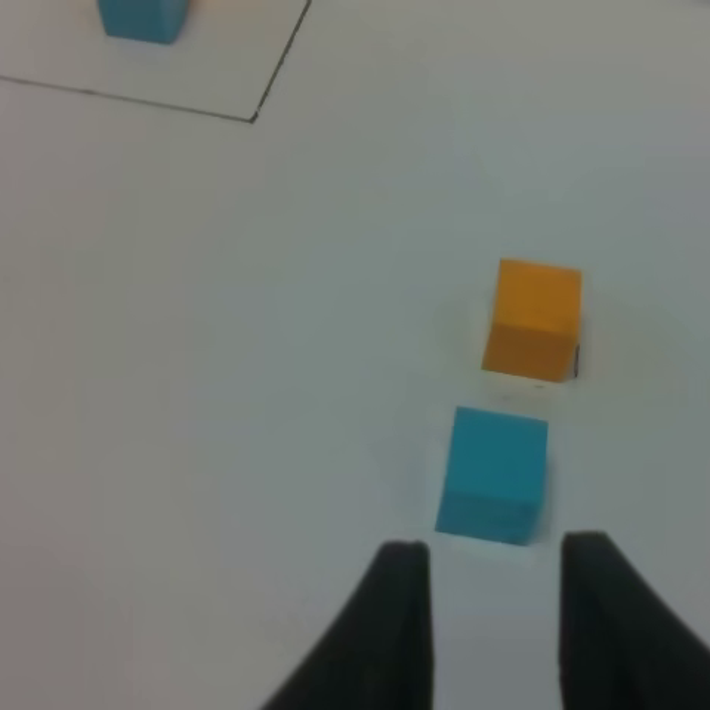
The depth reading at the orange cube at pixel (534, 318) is 41 cm.
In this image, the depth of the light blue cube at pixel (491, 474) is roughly 36 cm.
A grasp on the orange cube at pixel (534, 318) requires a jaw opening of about 4 cm.
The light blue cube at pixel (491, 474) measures 4 cm across.
